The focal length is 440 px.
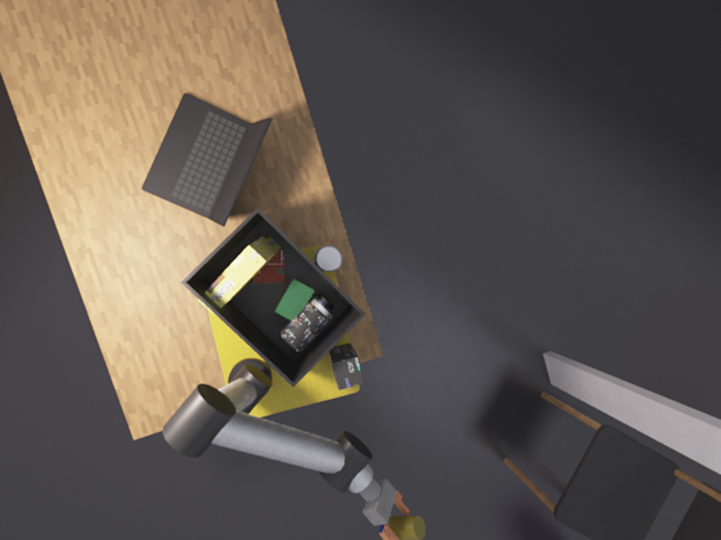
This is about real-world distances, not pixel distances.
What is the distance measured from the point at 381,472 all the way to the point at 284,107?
170.9cm

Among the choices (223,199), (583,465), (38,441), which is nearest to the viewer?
(223,199)

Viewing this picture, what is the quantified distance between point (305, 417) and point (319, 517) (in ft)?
1.612

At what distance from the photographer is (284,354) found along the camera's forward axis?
4.288 ft

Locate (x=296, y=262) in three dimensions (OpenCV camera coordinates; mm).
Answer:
(-189, -23, 1321)

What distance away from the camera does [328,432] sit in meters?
2.092

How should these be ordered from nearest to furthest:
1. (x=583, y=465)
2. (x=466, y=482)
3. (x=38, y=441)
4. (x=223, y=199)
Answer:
(x=223, y=199)
(x=583, y=465)
(x=38, y=441)
(x=466, y=482)

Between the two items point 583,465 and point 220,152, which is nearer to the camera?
point 220,152

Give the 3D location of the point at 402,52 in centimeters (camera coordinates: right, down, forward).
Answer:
(19.4, -100.9, 205.6)

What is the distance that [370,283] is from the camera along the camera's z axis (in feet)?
6.845

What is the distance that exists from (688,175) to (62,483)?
3338mm

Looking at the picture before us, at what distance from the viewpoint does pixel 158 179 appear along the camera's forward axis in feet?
4.093

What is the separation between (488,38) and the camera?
2111 millimetres

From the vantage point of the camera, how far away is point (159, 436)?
6.505ft

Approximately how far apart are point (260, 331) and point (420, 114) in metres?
1.331

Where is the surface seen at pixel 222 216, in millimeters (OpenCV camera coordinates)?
(-357, -138, 1144)

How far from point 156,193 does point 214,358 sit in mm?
501

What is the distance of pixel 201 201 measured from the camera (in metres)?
1.266

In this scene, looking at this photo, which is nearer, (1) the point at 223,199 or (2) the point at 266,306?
(1) the point at 223,199

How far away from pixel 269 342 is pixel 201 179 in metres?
0.506

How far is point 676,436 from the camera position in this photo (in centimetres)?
148.1

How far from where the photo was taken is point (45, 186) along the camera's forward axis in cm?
121.8
